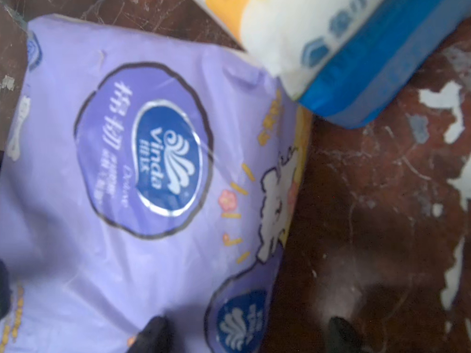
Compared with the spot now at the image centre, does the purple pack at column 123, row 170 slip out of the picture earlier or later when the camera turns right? Earlier.
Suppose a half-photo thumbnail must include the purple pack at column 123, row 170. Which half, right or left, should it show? Left.
